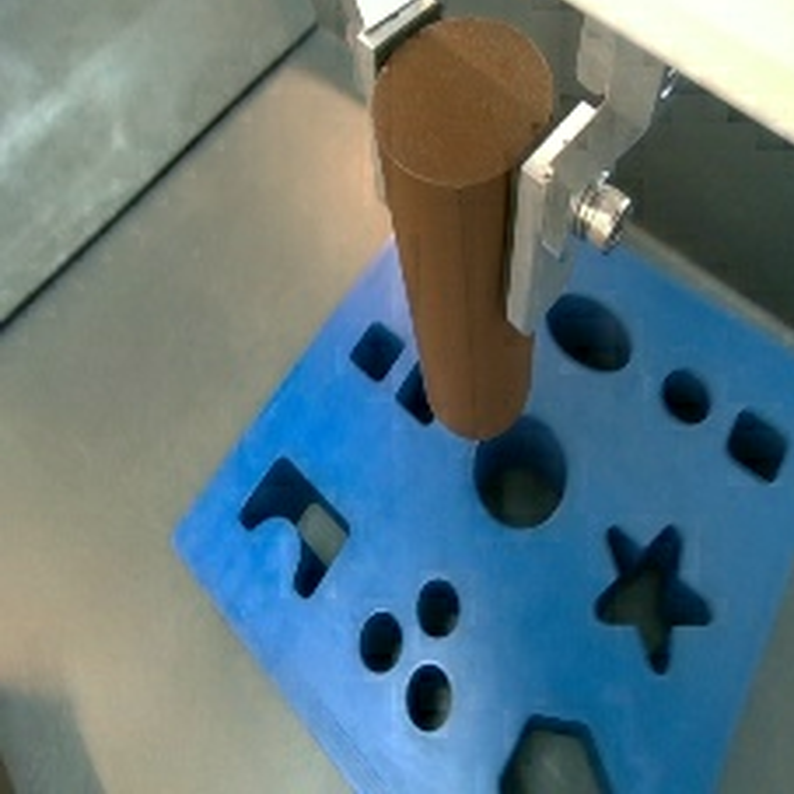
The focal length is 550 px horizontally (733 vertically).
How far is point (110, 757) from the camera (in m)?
0.27
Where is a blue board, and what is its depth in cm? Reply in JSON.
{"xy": [666, 459], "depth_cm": 24.5}
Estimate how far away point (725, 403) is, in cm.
25.2
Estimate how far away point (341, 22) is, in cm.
48.6
